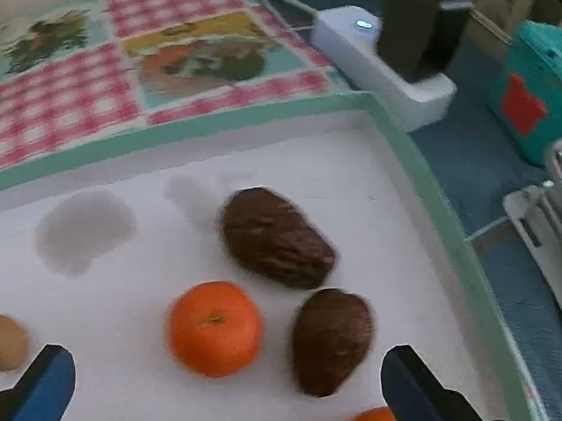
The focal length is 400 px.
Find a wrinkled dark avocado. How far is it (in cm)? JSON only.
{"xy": [267, 234], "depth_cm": 16.3}
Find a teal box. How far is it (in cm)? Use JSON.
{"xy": [543, 60], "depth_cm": 17.3}
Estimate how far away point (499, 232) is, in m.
0.20
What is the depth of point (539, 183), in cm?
21.2
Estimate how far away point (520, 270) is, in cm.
18.3
